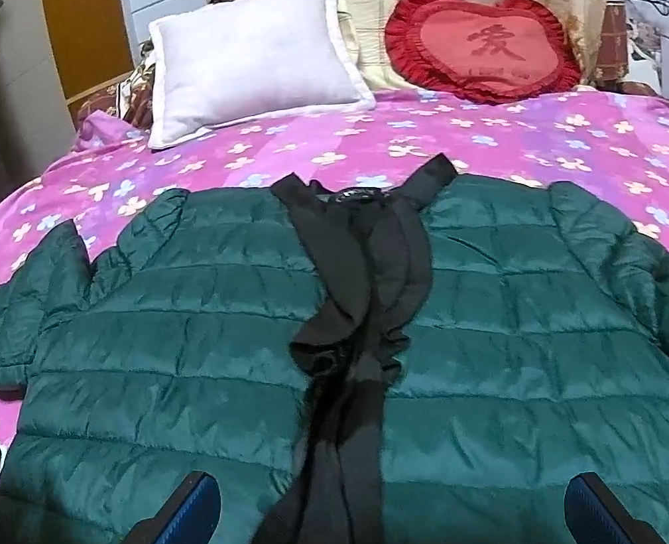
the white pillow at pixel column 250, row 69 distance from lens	71.0 centimeters
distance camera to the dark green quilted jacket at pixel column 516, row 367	20.1 centimeters
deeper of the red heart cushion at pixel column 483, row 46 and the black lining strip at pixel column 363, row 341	the red heart cushion
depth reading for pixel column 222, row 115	71.3 centimeters
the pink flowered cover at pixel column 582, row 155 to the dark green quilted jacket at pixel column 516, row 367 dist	44.3 centimeters
